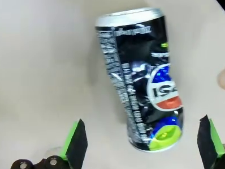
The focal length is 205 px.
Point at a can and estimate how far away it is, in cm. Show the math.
Pixel: (142, 85)
Edges: (114, 86), (169, 75)
Span in the image = sqrt((169 - 114)^2 + (86 - 75)^2) = 56 px
True span: about 4.1 cm
Depth = focal length * true span / span in the image = 205 * 4.1 / 56 = 15.0 cm
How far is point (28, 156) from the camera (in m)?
0.182
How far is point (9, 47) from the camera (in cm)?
15.0
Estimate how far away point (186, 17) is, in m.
0.186
